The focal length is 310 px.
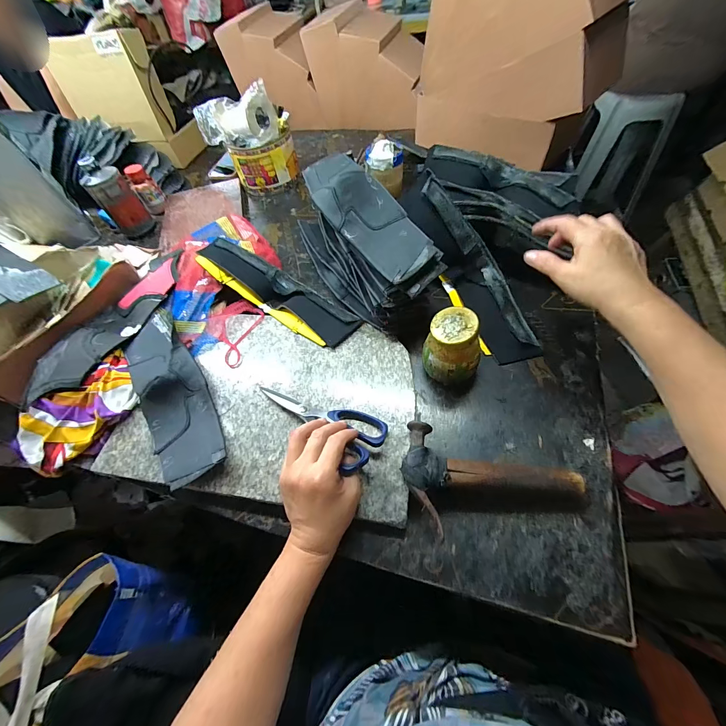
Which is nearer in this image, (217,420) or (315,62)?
(217,420)

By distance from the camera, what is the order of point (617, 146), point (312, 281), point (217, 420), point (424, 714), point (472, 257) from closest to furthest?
point (424, 714) < point (217, 420) < point (472, 257) < point (312, 281) < point (617, 146)

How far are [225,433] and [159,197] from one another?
2.158 ft

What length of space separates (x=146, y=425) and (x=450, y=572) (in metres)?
0.418

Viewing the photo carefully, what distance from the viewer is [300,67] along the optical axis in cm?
90.8

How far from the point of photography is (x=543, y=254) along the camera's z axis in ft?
1.146

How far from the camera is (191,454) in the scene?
38.7 cm

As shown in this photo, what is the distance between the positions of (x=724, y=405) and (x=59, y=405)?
735mm

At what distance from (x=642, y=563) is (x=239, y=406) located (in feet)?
3.729

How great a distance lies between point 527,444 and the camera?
374mm

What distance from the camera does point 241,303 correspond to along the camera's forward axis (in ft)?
1.717

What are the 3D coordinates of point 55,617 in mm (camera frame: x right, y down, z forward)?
(-409, 339, 417)

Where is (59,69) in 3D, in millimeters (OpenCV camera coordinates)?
(-725, -700, 748)

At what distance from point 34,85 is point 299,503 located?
1.561 meters

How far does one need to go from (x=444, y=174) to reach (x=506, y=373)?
0.469m

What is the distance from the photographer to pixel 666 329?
27.1cm

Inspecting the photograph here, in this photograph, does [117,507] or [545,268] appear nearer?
[545,268]

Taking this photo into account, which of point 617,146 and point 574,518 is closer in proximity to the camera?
point 574,518

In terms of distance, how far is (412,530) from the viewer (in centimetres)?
34.2

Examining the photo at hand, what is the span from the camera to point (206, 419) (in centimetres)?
41.5

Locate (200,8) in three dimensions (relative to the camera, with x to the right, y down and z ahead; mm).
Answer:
(-774, -1692, 1496)

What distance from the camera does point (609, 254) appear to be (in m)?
0.306

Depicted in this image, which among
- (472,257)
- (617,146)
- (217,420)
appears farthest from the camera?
(617,146)
